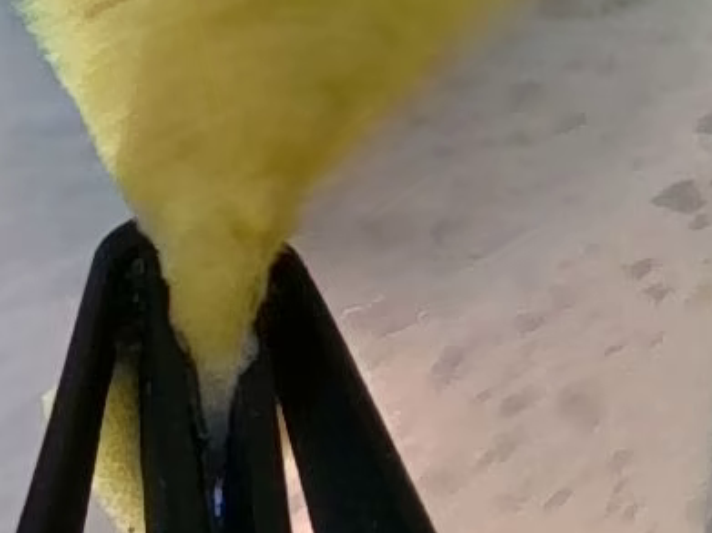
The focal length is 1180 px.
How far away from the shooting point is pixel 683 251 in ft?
0.513

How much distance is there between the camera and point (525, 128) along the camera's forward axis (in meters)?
0.147

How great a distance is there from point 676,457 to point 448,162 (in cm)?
5.3

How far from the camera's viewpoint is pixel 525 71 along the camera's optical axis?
14.4cm

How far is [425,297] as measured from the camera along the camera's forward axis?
0.502 feet

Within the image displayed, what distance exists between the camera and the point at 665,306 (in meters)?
0.159

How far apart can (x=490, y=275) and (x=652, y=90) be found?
0.028m

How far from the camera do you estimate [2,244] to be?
5.52 inches

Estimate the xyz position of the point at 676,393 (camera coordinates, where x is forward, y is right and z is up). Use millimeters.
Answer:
(164, 39, -16)

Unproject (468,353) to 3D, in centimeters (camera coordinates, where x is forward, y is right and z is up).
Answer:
(15.8, 1.3, -1.1)

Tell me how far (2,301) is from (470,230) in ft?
0.191

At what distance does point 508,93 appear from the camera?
5.69 inches

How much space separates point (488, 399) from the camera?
6.33 inches

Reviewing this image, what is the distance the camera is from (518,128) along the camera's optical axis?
14.7 cm

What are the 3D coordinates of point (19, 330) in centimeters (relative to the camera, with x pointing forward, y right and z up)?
(14.5, -4.3, -0.8)
